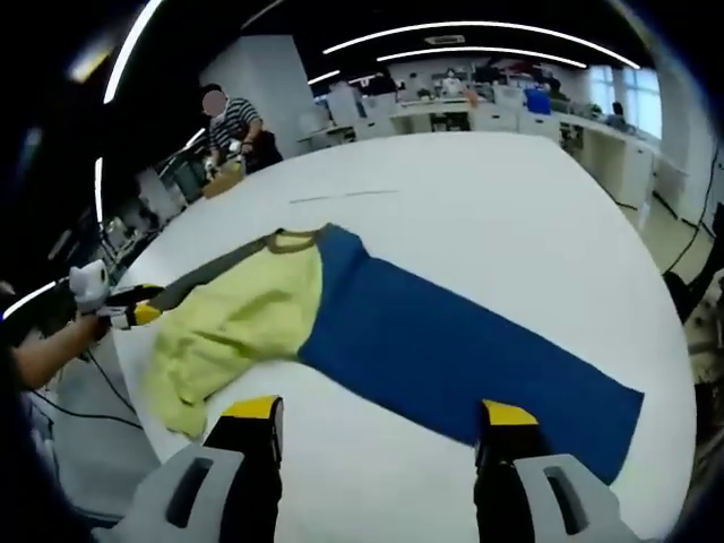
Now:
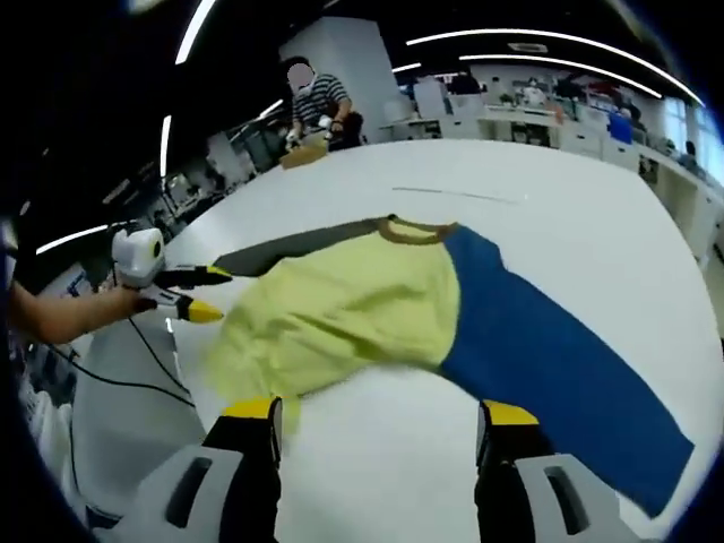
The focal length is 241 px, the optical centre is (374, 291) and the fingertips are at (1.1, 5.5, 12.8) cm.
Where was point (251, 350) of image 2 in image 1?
[168, 367]
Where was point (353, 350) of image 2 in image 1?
[235, 352]
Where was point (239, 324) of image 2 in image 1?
[162, 348]
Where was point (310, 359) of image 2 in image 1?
[205, 366]
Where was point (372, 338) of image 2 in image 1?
[246, 340]
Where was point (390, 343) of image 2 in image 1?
[260, 342]
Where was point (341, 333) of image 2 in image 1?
[225, 340]
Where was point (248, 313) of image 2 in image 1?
[166, 339]
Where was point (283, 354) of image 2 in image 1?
[188, 366]
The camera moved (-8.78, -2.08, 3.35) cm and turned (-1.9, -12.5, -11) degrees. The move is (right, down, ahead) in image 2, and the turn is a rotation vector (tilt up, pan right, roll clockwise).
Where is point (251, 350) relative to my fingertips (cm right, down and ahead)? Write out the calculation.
In image 1: (168, 367)
Lens distortion: too large to triangulate
Estimated depth ≈ 24.6 cm
Right of the camera ≈ -14.2 cm
Down from the camera ≈ 6.8 cm
From the fingertips = (right, down, depth) - fingertips = (-14.2, 6.8, 24.6) - (1.1, 5.5, 12.8) = (-15.3, 1.3, 11.8) cm
If I closed now, would that point be between the fingertips? no
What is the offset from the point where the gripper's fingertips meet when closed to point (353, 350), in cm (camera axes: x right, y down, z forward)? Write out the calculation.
In image 1: (235, 352)
Lens distortion: too large to triangulate
Estimated depth ≈ 21.6 cm
Right of the camera = (x - centre x) · depth / focal length = (353 - 374) · 21.6 / 241 = -1.9 cm
Down from the camera = (y - centre y) · depth / focal length = (350 - 291) · 21.6 / 241 = 5.3 cm
From the fingertips = (right, down, depth) - fingertips = (-1.9, 5.3, 21.6) - (1.1, 5.5, 12.8) = (-3.0, -0.2, 8.8) cm
If I closed now, would that point be between the fingertips? no
